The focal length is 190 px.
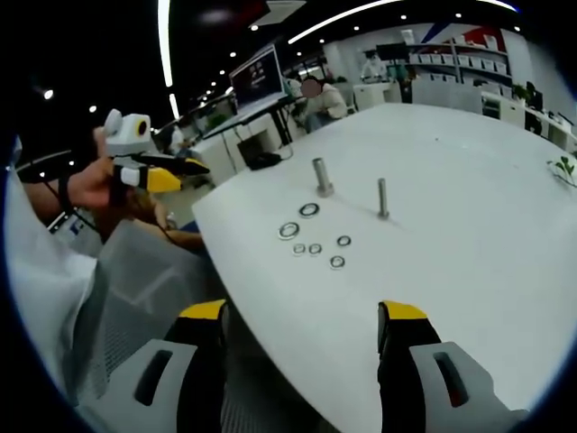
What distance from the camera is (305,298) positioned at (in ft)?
0.66

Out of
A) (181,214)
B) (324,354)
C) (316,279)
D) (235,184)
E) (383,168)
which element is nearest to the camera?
(324,354)

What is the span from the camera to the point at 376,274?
19.3 cm

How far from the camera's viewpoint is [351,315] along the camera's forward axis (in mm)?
169

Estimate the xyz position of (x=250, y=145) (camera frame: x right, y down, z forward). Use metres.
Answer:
(-0.608, -1.005, 2.397)

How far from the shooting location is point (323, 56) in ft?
10.62

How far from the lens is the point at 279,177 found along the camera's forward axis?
18.78 inches

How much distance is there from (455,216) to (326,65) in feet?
15.91

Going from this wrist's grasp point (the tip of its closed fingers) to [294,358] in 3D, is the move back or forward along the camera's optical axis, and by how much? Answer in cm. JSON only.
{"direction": "forward", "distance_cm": 2.5}

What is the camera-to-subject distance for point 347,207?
0.983 ft

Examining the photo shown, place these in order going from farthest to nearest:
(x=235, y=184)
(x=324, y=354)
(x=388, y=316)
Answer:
(x=235, y=184) > (x=324, y=354) > (x=388, y=316)

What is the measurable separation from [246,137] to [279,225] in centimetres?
194.9

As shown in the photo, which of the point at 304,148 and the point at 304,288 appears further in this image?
the point at 304,148

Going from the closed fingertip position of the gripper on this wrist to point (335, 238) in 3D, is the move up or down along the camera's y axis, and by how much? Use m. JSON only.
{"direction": "up", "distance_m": 0.037}

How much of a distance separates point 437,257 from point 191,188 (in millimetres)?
4321

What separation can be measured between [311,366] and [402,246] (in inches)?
6.68

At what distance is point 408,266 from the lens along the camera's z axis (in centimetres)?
18.4

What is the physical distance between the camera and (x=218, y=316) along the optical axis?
8.2 centimetres

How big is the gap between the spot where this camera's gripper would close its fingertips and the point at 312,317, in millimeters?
69

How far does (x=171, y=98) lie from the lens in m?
3.49

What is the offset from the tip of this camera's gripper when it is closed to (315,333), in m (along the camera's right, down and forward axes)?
(0.016, 0.050, 0.040)

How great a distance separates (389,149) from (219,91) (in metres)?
5.21

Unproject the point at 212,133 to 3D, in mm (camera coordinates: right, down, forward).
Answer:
(-360, -375, 716)

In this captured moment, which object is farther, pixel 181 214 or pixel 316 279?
pixel 181 214

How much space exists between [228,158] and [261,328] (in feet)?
6.90

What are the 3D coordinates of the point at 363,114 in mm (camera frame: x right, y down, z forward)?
(338, -525, 800)

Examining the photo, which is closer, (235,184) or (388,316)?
(388,316)
